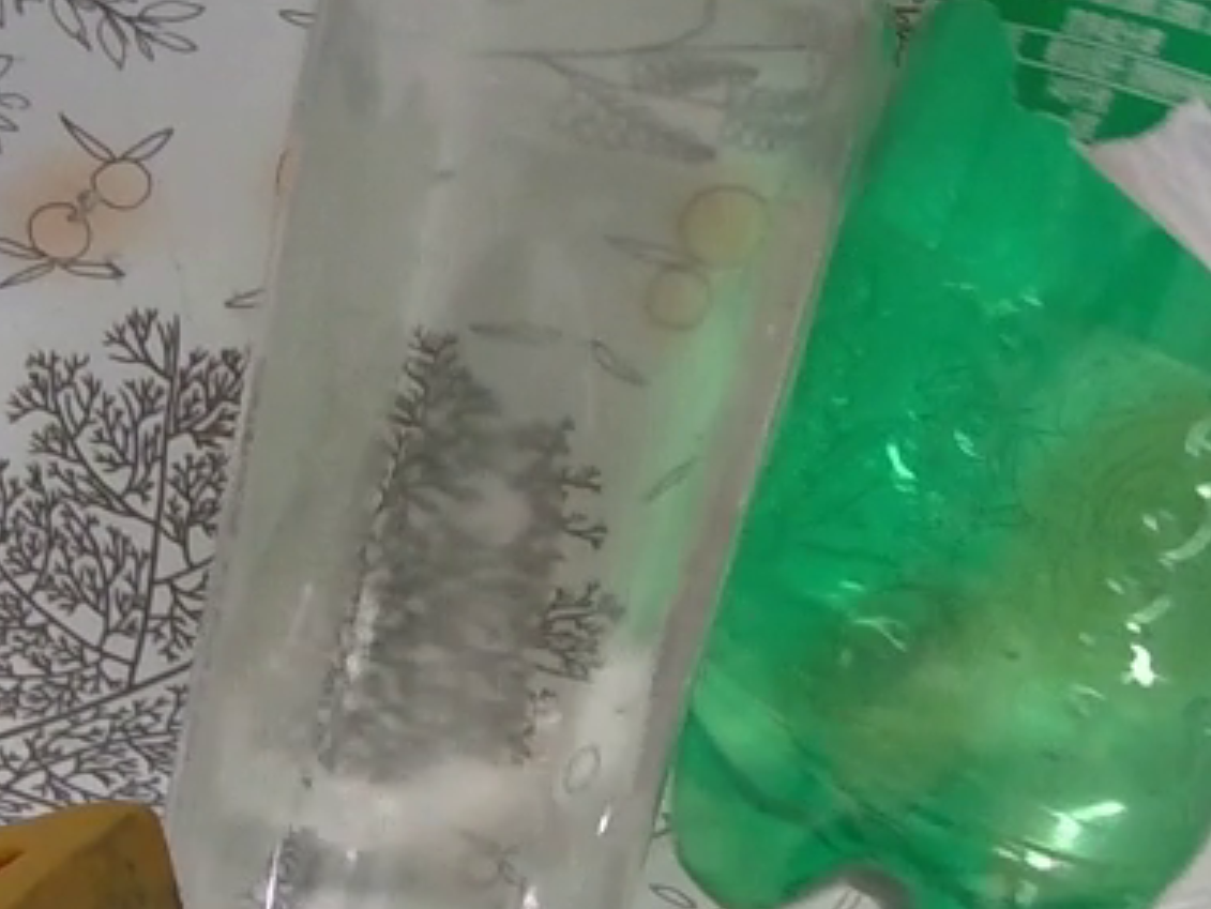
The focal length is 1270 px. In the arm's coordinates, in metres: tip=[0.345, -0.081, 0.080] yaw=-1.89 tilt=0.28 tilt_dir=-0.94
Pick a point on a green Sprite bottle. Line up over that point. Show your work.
Green Sprite bottle: pixel (1122, 422)
Where the gripper would land: (622, 541)
Gap right in the picture ≈ 0.038 m
Gap up in the picture ≈ 0.028 m
Picture right, in the arm's axes = (cos(yaw), sin(yaw)) = (cos(-1.89), sin(-1.89)) = (-0.314, -0.949)
Picture up, in the arm's axes = (-sin(yaw), cos(yaw)) = (0.949, -0.314)
Move = gap right * picture right + gap up * picture up = 0.038 * (-0.314, -0.949) + 0.028 * (0.949, -0.314) = (0.015, -0.045) m
Goal = tip + move = (0.345, -0.081) + (0.015, -0.045) = (0.360, -0.126) m
Distance to move = sqrt(0.015^2 + (-0.045)^2) = 0.047 m
Lined up before the move (within 0.02 m)? 0.047 >= 0.02, so no
